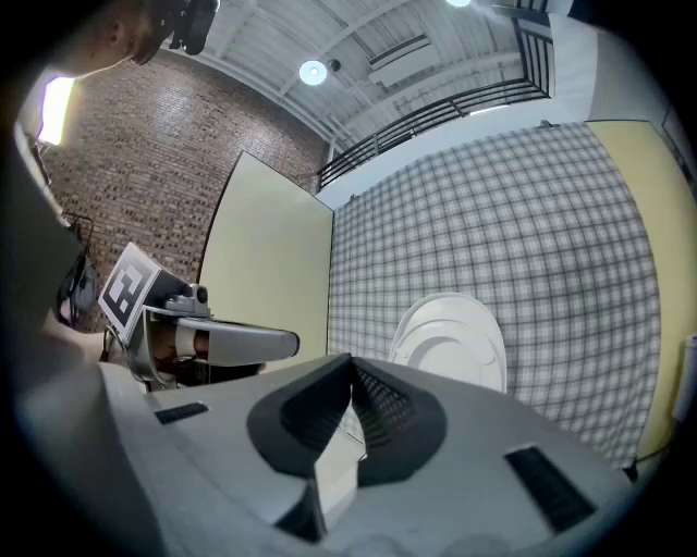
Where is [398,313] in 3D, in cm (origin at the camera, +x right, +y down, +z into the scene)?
(23.9, 18.7, 79.4)

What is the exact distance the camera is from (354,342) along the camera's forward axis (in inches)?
38.85

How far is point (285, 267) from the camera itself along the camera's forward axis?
1.002 m

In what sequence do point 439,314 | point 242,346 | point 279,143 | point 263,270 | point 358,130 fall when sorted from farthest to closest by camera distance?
1. point 358,130
2. point 279,143
3. point 263,270
4. point 439,314
5. point 242,346

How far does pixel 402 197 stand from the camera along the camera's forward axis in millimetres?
889

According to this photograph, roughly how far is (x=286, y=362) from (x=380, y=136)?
10.655 ft

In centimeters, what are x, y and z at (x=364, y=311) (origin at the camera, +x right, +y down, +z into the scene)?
(8.4, 21.1, 96.9)

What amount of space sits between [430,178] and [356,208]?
0.583 metres

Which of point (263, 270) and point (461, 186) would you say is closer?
point (461, 186)

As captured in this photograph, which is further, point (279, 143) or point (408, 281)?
point (279, 143)

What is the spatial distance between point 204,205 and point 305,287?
2.005 meters

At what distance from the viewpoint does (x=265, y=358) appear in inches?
4.62

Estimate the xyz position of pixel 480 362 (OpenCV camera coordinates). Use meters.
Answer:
(0.335, 0.222, 0.328)

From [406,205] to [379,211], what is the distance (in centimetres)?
20.2

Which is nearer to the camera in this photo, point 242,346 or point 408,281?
point 242,346

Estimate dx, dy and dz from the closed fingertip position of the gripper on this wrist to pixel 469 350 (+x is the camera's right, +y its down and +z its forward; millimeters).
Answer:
(323, 144, 250)

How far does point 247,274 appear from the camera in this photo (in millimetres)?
792

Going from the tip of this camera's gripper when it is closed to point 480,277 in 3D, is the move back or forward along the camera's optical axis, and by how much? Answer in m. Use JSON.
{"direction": "forward", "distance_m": 0.446}

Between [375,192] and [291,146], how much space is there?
3094 mm

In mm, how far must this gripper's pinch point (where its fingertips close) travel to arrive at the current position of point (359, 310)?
907

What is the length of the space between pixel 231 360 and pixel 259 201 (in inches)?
39.72

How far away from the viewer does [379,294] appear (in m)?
0.904

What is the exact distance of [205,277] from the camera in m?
0.608

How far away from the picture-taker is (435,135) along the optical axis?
4.814ft

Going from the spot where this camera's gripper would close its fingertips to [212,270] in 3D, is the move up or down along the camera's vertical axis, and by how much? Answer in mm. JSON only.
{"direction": "up", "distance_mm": 82}

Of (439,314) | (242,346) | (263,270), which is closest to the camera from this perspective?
(242,346)

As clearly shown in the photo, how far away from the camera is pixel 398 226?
2.893ft
